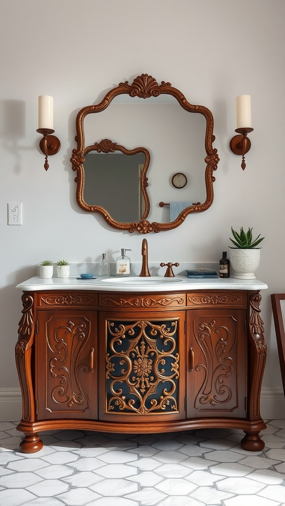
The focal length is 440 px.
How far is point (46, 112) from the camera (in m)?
2.402
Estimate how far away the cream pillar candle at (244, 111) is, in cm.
241.8
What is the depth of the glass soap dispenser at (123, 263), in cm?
247.9
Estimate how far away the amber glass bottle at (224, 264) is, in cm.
242.8
